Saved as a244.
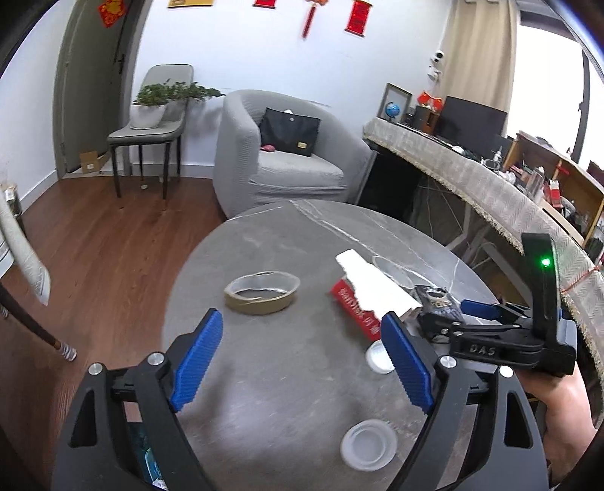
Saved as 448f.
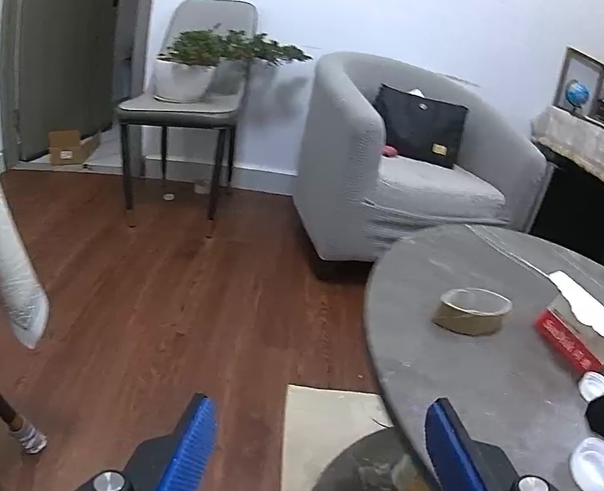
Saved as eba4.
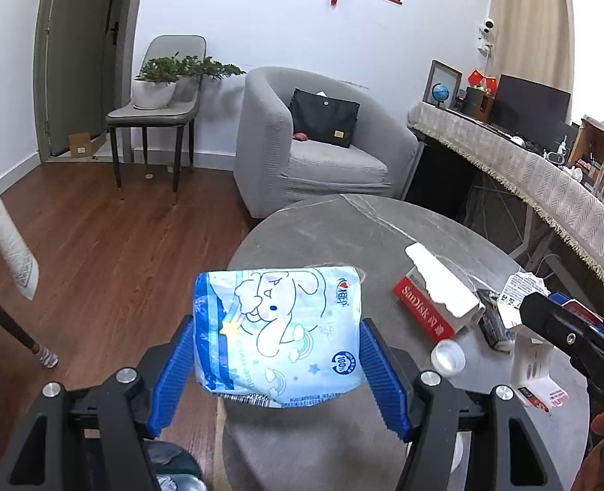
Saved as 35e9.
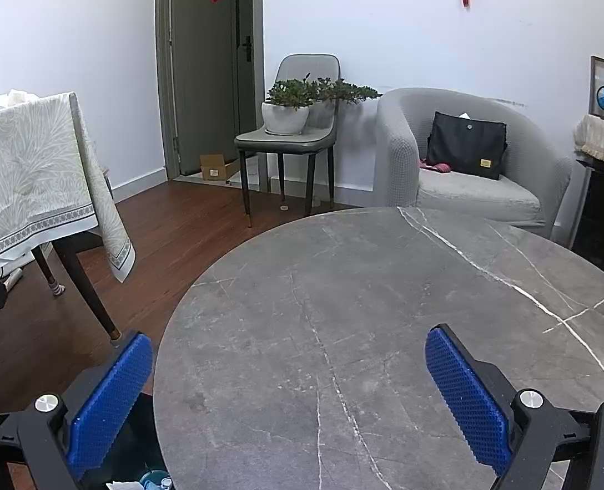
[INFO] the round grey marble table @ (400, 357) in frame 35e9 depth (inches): 8.9
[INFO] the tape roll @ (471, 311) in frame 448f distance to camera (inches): 10.9
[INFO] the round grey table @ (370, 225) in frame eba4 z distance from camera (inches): 13.7
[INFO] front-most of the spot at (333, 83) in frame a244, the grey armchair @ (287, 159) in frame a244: grey armchair @ (287, 159) in frame a244
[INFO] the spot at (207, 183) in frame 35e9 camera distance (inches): 89.7
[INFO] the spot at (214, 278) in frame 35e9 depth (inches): 12.4
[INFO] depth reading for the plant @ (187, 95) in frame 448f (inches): 51.6
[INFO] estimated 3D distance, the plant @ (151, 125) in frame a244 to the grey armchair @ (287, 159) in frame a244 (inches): 31.2
